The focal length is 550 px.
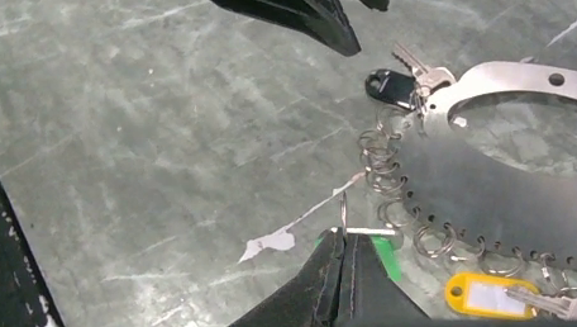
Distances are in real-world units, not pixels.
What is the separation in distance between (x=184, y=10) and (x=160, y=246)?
6.66 inches

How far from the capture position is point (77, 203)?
0.360m

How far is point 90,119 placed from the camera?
0.384m

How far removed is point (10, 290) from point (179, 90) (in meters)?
0.155

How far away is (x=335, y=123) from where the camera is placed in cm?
33.7

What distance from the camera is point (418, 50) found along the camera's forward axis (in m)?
0.343

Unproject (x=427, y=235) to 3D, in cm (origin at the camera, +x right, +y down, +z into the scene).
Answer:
(7.7, 3.9, 29.5)

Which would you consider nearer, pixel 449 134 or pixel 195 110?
pixel 449 134

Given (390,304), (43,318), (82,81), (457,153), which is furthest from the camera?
(82,81)

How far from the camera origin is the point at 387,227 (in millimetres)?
303

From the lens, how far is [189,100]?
1.214 ft

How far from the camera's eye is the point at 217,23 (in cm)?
39.1

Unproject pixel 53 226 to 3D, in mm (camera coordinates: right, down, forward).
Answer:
(-141, 39, 358)

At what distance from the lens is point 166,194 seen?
347 mm

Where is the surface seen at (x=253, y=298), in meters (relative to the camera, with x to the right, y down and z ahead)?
(-0.018, 0.074, 0.308)

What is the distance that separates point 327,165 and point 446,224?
0.079 m

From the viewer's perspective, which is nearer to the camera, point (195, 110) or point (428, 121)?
point (428, 121)

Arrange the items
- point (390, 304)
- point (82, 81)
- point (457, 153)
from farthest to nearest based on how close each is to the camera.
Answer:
point (82, 81) → point (457, 153) → point (390, 304)

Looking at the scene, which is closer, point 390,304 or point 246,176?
point 390,304

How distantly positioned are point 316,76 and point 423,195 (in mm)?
106

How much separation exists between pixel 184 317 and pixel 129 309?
0.109 ft

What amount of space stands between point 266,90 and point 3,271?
0.191 m

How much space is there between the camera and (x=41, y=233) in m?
0.358
